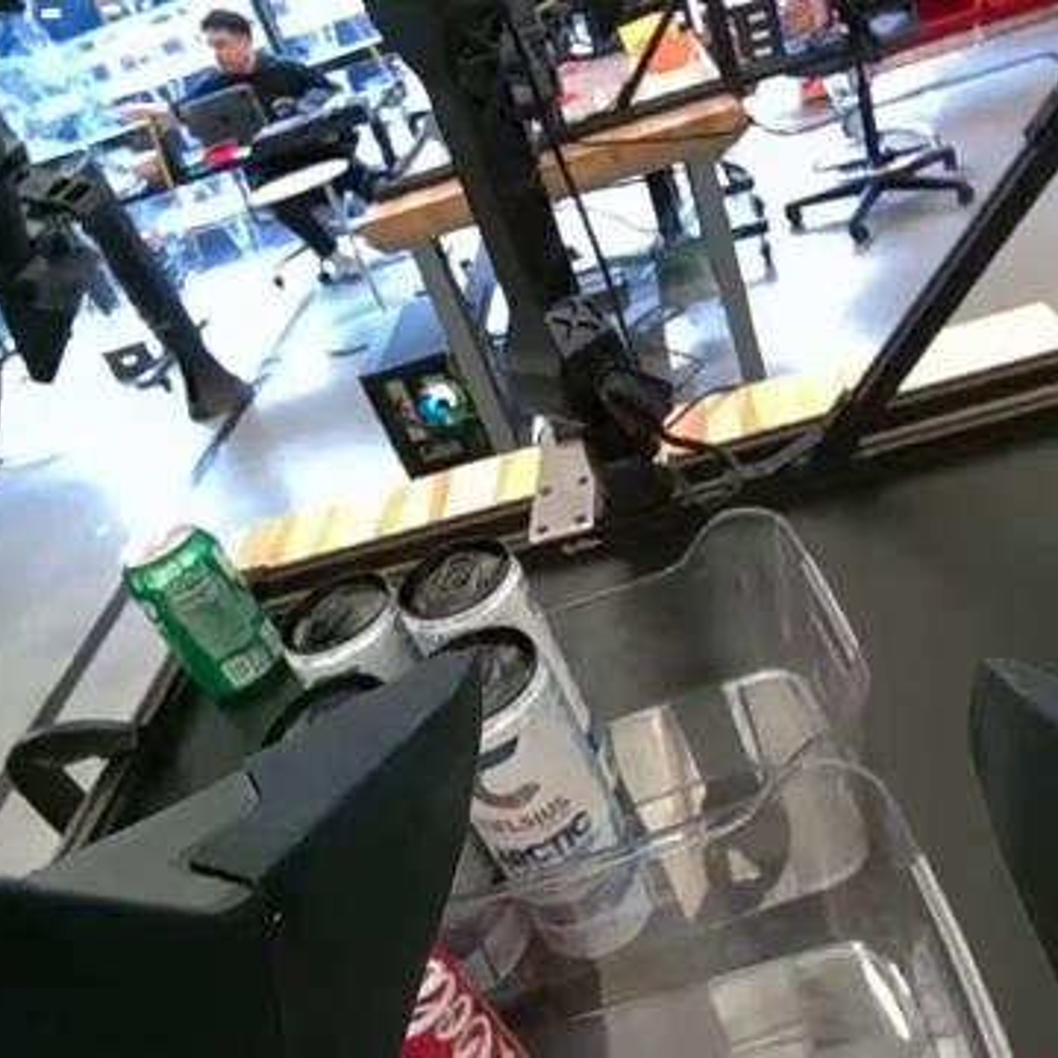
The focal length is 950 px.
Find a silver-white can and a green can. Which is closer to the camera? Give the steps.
Silver-white can: pixel (348, 636), depth ~ 42.1 cm
Green can: pixel (189, 592), depth ~ 63.9 cm
Comparison: 42.1 < 63.9
Closer: silver-white can
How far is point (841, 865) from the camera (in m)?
0.42
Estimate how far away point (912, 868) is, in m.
0.32
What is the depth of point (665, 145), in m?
1.81
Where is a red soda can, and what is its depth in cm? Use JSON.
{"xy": [456, 1015], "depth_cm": 32.6}
